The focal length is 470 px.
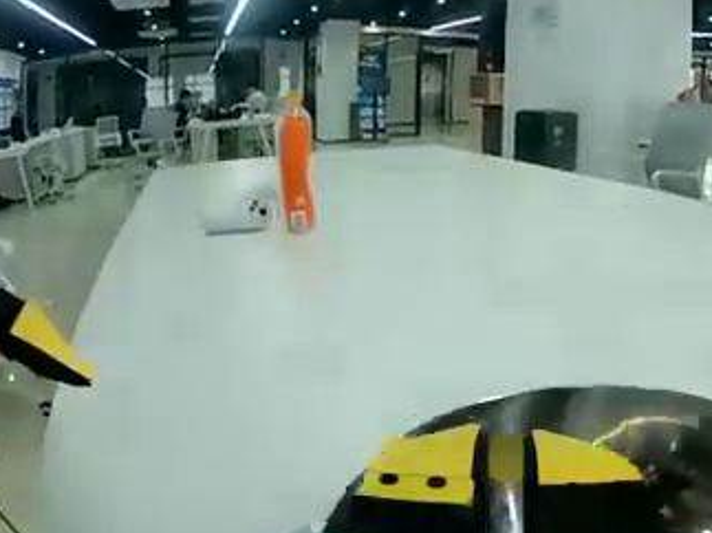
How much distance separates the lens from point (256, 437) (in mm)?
319

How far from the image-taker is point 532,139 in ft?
8.88

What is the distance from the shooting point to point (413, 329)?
45.3 centimetres

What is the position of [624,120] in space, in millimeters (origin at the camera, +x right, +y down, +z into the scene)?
(1679, -934, 2485)

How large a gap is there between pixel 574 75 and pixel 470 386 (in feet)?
9.55

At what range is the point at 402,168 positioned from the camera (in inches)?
53.40

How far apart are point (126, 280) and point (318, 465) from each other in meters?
0.45

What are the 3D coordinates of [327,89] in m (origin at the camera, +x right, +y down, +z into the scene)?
(-0.490, -2.384, 6.099)

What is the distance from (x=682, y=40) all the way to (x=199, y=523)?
375.4cm

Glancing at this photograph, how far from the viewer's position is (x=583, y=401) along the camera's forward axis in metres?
0.19

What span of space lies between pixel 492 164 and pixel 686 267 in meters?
0.94

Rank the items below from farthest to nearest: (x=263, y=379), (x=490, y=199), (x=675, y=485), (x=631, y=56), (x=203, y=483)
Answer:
(x=631, y=56) > (x=490, y=199) > (x=263, y=379) > (x=203, y=483) > (x=675, y=485)

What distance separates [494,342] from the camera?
410 mm

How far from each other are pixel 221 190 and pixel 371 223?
54.8 centimetres

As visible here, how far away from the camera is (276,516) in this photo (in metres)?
0.25

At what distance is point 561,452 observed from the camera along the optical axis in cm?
9.1

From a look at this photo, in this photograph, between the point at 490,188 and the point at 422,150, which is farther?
the point at 422,150

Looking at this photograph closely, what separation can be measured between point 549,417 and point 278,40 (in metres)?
7.42

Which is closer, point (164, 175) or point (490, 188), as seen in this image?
point (490, 188)

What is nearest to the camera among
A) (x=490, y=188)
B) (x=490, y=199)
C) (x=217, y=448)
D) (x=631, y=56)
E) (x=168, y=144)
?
(x=217, y=448)

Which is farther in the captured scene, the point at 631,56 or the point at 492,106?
the point at 492,106

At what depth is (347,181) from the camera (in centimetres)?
118.3

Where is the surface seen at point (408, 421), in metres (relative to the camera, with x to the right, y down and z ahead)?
(0.032, 0.112, 0.322)
